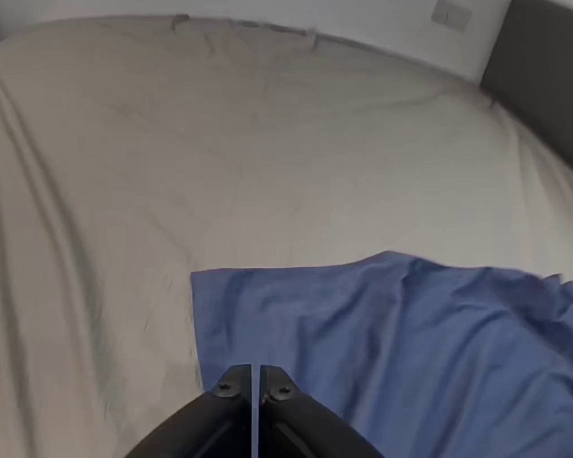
Tell me how far into the scene the point at <94, 34> sits, measured from the camera. In millimetres, please. Roughly is fine. Answer: Roughly 785 mm.
In this image, is the point at <15, 389> over 390 mm away from the camera? Reply YES or NO. Answer: NO.
From the camera, how far is the point at <59, 354>, in millimetres? Roughly is fine. Answer: Roughly 205 mm.
Less than 780 mm between the lens and the point at <139, 180>? Reply YES or NO. Answer: YES.
camera to the point at <219, 313> longer than camera to the point at <525, 181>? Reply YES or NO. Answer: NO.
Give the depth of the point at <492, 26> relative to the camera. In millimetres, please. Roughly is fine. Answer: Roughly 1040 mm.
